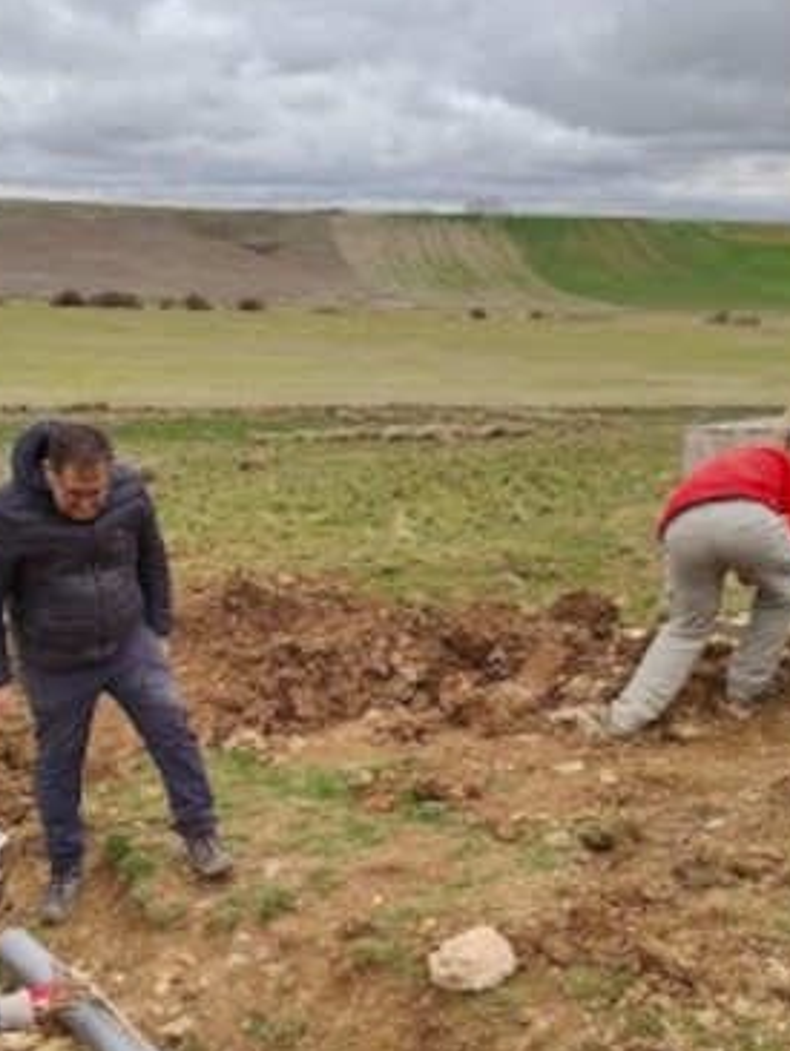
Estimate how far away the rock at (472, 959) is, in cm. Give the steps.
Endpoints: (426, 959), (517, 959)
Real size ≈ 30.6 cm
Size in pixels = 517 − 426 = 91 px
Focal length ≈ 1640 px
Depth = focal length × real size / size in pixels = 1640 × 30.6 / 91 = 551.5 cm
